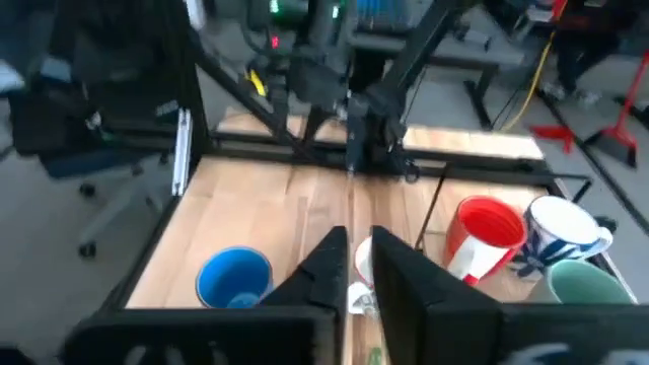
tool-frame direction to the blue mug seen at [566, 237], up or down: Down
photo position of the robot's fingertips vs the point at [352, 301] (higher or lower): Higher
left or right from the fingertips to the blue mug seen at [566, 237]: Right
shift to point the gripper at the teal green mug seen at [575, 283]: Right by 28.1 centimeters / down by 19.2 centimeters
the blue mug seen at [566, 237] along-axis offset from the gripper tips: 25.8 centimeters
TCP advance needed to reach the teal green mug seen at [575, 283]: 22.8 centimeters
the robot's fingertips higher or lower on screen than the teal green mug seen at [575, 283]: Higher
